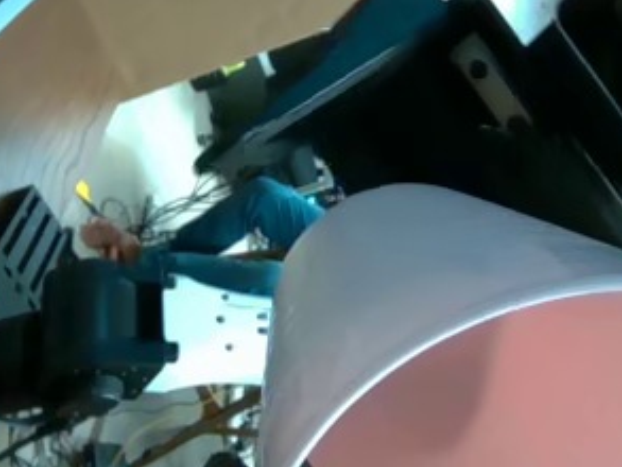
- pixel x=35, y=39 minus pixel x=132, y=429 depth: -1.587 metres
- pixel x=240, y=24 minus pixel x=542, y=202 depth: 0.659 metres
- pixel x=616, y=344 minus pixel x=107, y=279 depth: -0.276 metres
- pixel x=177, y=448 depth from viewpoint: 2.309 metres
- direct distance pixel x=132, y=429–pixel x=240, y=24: 1.782 metres
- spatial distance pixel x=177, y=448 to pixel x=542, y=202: 2.297 metres
